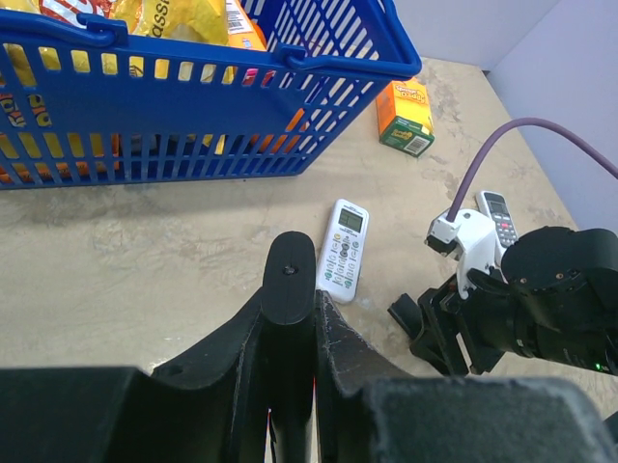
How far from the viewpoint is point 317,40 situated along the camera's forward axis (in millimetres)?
440

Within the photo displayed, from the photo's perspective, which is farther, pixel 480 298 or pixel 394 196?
pixel 394 196

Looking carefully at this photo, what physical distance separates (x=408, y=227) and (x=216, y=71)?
13.69 inches

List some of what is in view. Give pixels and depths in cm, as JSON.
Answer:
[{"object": "remote control", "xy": [342, 253], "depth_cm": 43.7}, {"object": "small screen", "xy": [351, 221], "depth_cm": 46.8}]

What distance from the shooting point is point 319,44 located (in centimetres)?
44.8

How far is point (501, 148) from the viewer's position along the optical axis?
0.737m

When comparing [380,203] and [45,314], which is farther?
[380,203]

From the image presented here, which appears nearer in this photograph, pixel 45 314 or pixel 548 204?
pixel 45 314

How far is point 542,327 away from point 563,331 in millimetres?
28

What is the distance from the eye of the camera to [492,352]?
0.354m

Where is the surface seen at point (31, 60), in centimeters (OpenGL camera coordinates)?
(-16.9, 10.4, -22.1)

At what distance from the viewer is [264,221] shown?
441mm

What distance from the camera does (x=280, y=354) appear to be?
9.8cm

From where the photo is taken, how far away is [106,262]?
0.351 meters

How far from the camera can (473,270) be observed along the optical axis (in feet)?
1.101

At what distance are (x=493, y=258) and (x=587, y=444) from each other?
35.0cm

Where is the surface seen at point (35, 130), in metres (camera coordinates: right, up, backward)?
(-0.211, 0.078, -0.280)

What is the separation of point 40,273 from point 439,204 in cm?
51.1
